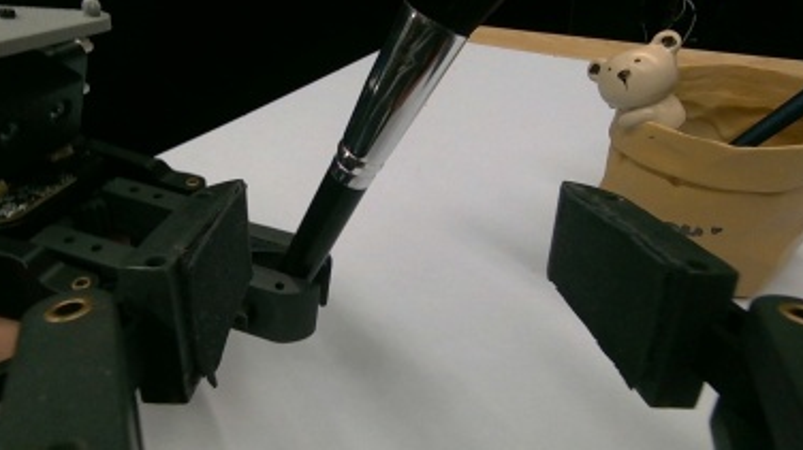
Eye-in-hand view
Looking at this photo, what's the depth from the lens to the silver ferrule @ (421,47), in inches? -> In this image, the depth of the silver ferrule @ (421,47) is roughly 4 in.
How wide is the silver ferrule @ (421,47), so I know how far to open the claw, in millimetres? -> The real width of the silver ferrule @ (421,47) is roughly 13 mm.
